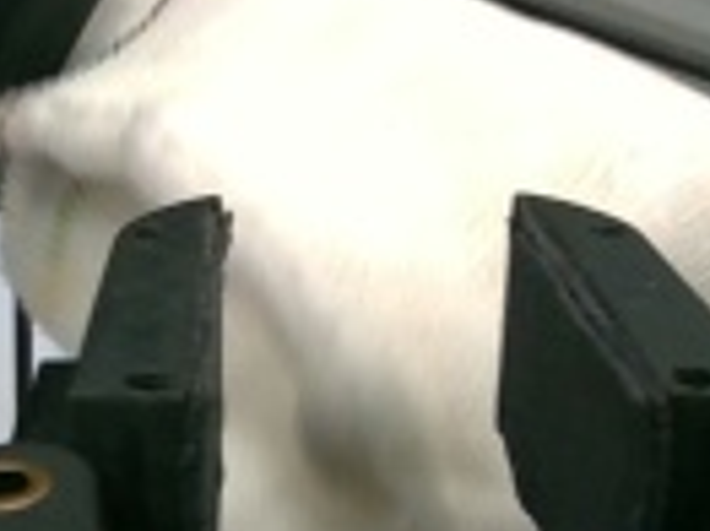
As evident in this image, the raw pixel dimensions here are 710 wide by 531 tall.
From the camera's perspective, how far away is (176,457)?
7.1 cm

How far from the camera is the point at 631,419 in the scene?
7.6 centimetres

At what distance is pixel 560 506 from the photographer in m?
0.090

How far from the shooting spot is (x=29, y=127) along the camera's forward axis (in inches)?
6.97

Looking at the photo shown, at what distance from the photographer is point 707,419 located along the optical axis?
0.244ft
